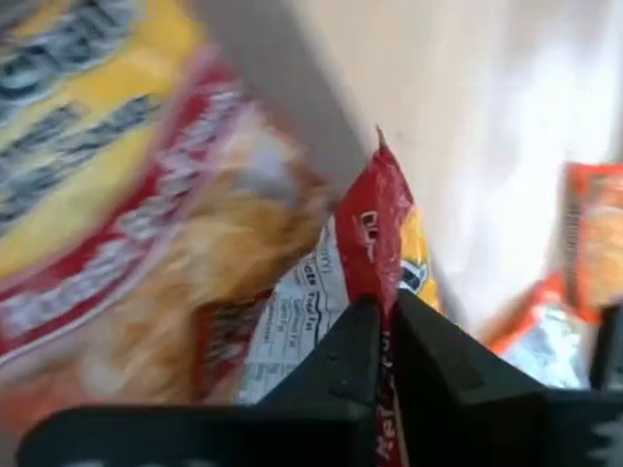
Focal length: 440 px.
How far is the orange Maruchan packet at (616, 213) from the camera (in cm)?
38.3
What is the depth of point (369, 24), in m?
0.221
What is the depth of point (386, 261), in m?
0.104
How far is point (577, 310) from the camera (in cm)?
39.7
